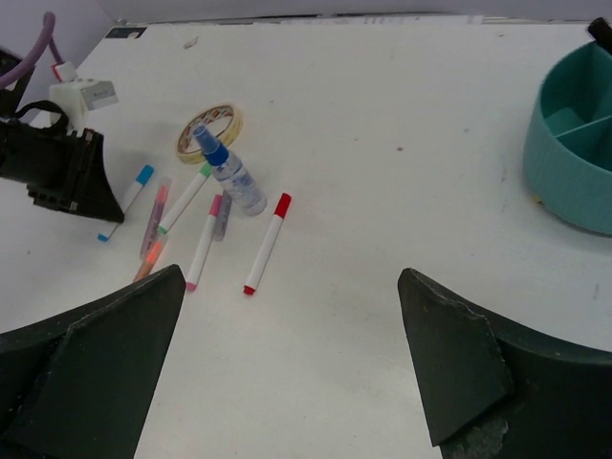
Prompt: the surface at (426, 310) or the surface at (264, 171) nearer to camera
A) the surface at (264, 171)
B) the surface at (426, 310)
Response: B

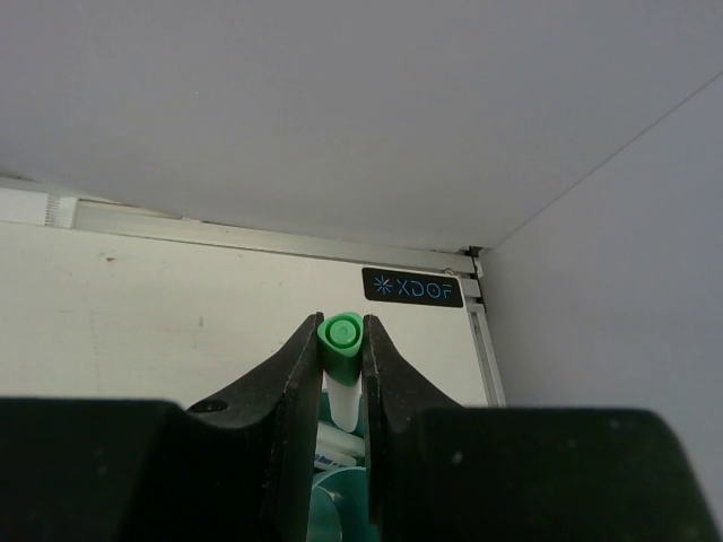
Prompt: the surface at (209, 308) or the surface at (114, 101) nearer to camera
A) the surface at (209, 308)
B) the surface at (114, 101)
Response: B

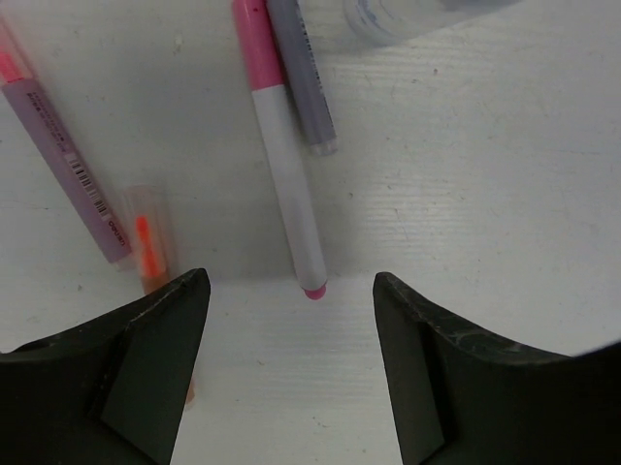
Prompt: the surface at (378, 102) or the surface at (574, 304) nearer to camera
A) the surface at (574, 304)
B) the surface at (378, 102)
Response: B

